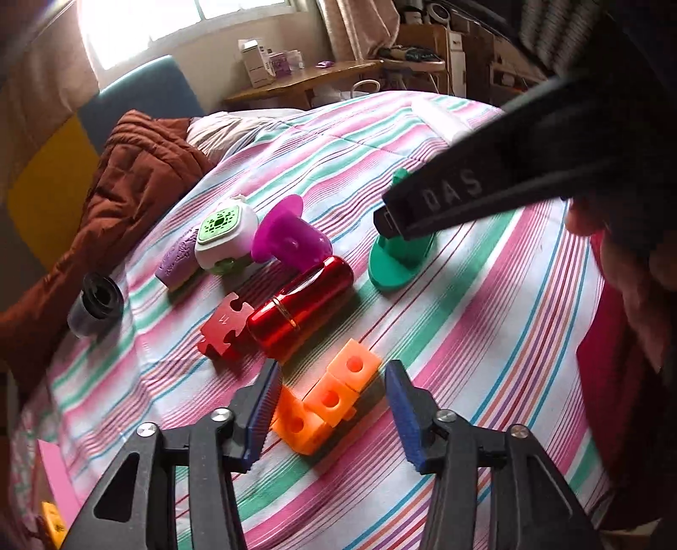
Input: Would you say the surface at (192, 317) is behind the surface at (381, 320), depth-wise, from the camera's view?
Output: Yep
Input: 20 cm: is the surface at (263, 398) farther than that from the camera?
Output: Nope
Input: From the camera's point of view, which is nearer: the surface at (144, 309) or the surface at (531, 418)? Reply in plain English.
Output: The surface at (531, 418).
Input: Quick one: depth of the surface at (531, 256)? In cm, please. Reply in plain English.
Output: 14.9 cm.
Input: How far away does the surface at (300, 307) sit from the point where this was shot? In cm, please. Reply in plain English.
Output: 14.6 cm.
Input: how far apart the surface at (381, 320) and the surface at (300, 307)
In cm, please. Reply in plain English.
Output: My estimate is 4.8 cm.
